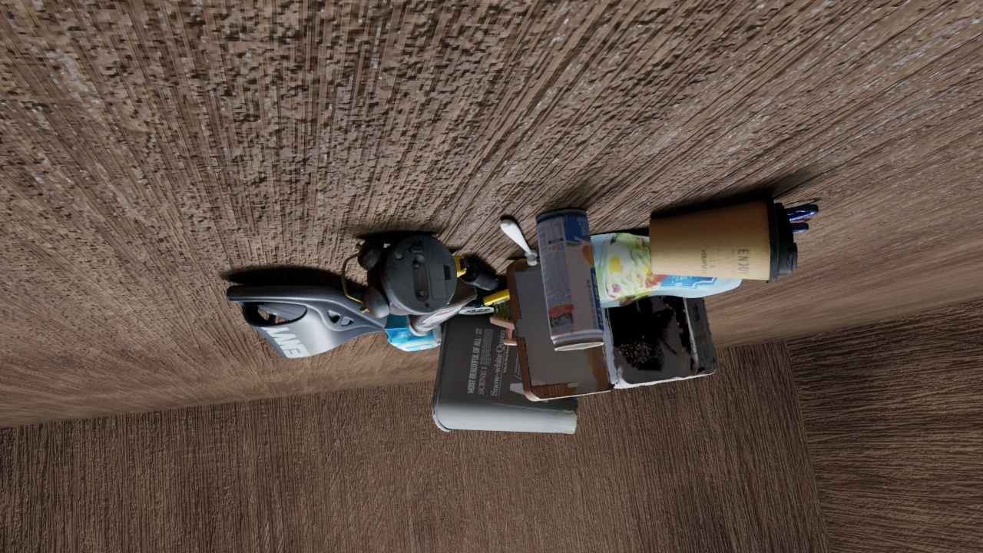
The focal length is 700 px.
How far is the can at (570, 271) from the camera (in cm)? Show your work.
Edge pixels: (560, 209), (579, 349)
Actual size parallel to the image plane ≈ 14.0 cm
Size in the image = √((579 − 560)² + (349 − 209)²) = 141 px
Depth = focal length × actual size / size in the image = 700 × 14.0 / 141 = 69.5 cm
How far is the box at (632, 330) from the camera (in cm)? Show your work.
Edge pixels: (513, 333), (711, 333)
Actual size parallel to the image plane ≈ 25.9 cm
Size in the image = 711 − 513 = 198 px
Depth = focal length × actual size / size in the image = 700 × 25.9 / 198 = 91.6 cm
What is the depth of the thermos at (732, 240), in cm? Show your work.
Edge pixels: (649, 243), (795, 243)
Actual size parallel to the image plane ≈ 15.4 cm
Size in the image = 795 − 649 = 146 px
Depth = focal length × actual size / size in the image = 700 × 15.4 / 146 = 73.8 cm
